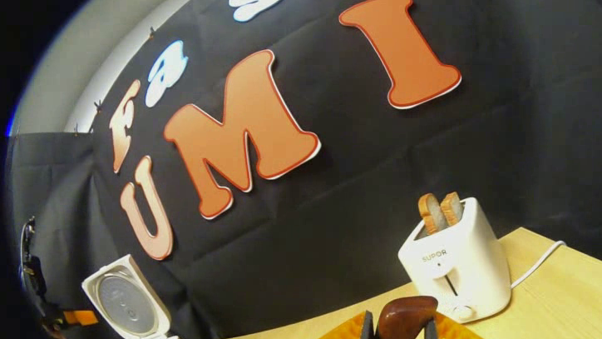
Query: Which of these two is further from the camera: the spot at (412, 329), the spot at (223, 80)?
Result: spot at (223, 80)
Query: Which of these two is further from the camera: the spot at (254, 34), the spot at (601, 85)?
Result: spot at (254, 34)
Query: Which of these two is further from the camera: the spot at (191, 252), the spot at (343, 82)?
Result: spot at (191, 252)
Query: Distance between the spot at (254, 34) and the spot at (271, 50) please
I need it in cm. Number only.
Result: 9.7
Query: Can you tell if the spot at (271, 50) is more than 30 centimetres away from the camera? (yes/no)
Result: yes
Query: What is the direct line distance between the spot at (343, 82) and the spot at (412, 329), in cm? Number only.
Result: 52.1
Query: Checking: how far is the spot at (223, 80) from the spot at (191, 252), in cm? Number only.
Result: 52.5
